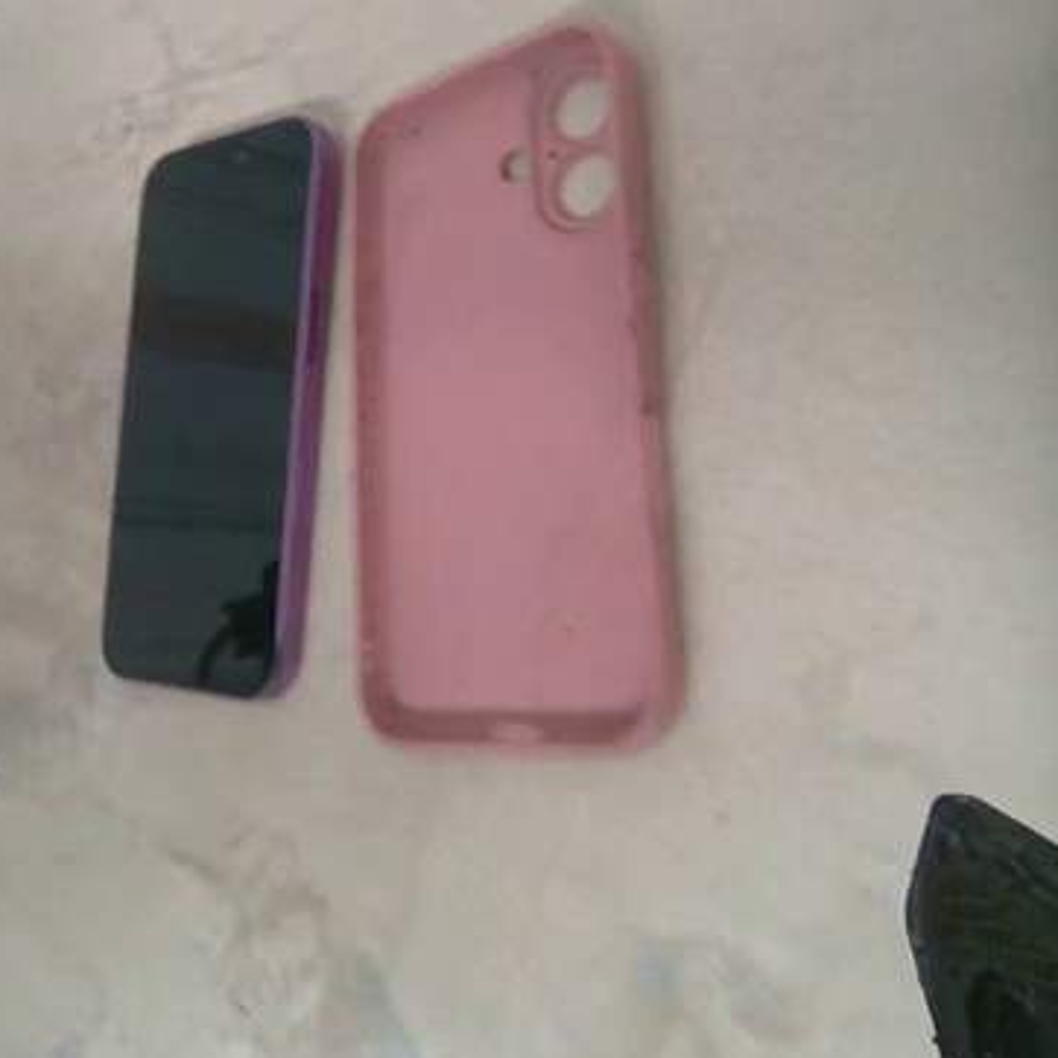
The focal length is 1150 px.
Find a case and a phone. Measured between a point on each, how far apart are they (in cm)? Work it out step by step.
Case: pixel (515, 434), depth ≈ 24.6 cm
Phone: pixel (220, 416), depth ≈ 29.6 cm
Gap in the image plane ≈ 7.1 cm
Depth gap = 29.6 − 24.6 = 5.0 cm
Total distance = √(gap in the image plane² + depth gap²) = √(7.1² + 5.0²) = 8.7 cm
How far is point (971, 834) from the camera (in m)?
0.08
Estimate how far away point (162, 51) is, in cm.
35.3
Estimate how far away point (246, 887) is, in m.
0.28
